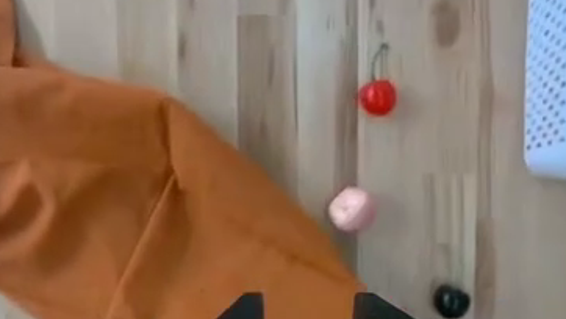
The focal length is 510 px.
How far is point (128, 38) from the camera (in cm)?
37.0
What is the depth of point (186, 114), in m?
0.33
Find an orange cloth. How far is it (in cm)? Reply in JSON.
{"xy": [60, 172], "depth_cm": 34.6}
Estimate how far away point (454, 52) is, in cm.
36.9
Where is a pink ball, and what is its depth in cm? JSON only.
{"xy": [352, 205], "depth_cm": 35.1}
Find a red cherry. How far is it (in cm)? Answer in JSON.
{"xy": [377, 96], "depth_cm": 35.1}
